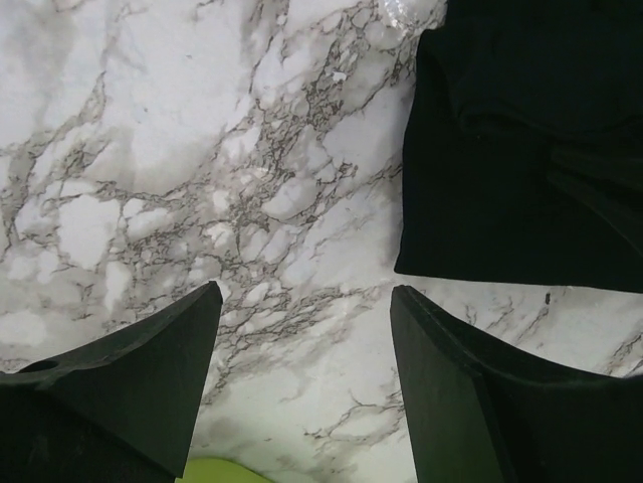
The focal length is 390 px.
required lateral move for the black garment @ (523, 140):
right
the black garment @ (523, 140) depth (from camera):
24.0 centimeters
